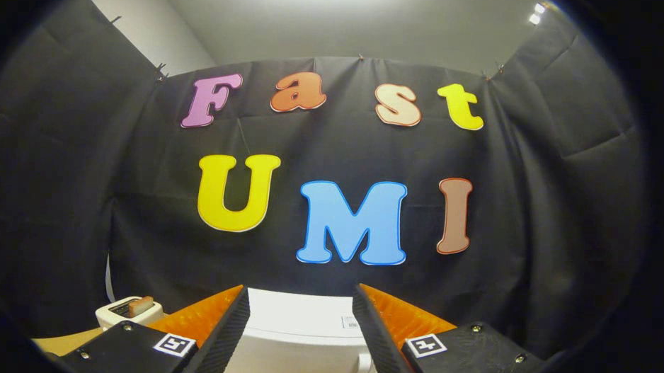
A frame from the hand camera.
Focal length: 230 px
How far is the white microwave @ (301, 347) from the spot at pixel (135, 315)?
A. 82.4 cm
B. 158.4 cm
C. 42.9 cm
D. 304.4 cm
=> C
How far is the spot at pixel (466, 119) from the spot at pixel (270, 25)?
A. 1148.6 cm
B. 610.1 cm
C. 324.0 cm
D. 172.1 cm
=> D
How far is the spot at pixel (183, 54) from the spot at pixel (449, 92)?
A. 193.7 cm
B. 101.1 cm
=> A
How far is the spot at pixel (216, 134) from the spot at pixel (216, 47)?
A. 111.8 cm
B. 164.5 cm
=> B
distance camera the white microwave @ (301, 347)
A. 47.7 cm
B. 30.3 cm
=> B
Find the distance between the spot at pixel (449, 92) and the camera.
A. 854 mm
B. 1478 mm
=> A
